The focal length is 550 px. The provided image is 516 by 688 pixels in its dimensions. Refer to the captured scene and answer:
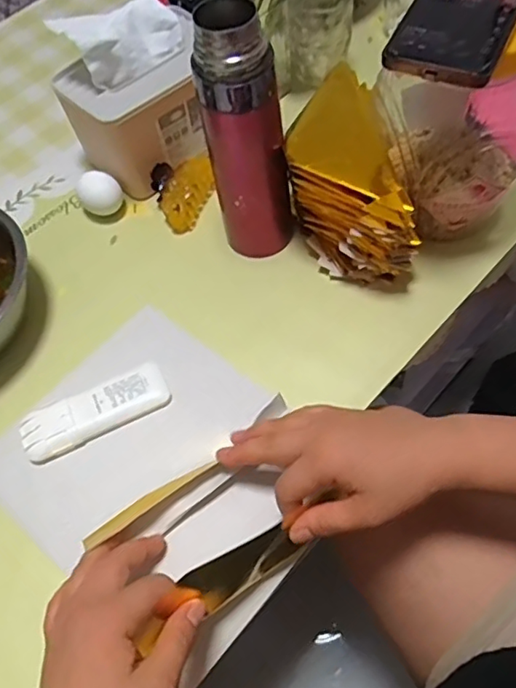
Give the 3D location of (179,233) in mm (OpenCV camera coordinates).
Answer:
(-82, -115, 595)

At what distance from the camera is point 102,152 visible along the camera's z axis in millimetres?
584

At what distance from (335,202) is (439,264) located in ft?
0.427

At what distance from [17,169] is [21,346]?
249mm

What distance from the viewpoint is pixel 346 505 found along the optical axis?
1.133ft

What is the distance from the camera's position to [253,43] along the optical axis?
40.9 cm

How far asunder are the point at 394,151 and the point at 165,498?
394 mm

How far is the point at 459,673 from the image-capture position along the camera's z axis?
399 millimetres

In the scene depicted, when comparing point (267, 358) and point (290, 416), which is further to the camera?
point (267, 358)

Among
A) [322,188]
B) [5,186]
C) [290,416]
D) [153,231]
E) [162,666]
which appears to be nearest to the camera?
[162,666]

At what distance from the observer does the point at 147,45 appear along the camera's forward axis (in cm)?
59.1

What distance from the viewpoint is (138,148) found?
1.897 feet

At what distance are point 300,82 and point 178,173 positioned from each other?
22.9cm

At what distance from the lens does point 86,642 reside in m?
0.305

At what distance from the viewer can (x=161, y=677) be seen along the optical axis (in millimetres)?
302

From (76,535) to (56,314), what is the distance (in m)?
0.229

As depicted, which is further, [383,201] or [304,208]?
[304,208]

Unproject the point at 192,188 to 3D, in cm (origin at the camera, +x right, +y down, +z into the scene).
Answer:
(-6.6, -15.8, 58.3)

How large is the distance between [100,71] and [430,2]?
0.312 m

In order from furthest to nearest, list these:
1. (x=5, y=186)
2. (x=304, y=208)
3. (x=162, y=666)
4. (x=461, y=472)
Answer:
(x=5, y=186)
(x=304, y=208)
(x=461, y=472)
(x=162, y=666)

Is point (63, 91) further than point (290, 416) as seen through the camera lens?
Yes

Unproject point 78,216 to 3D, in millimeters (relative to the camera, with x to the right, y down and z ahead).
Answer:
(-192, -136, 619)

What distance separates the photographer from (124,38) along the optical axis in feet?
1.872
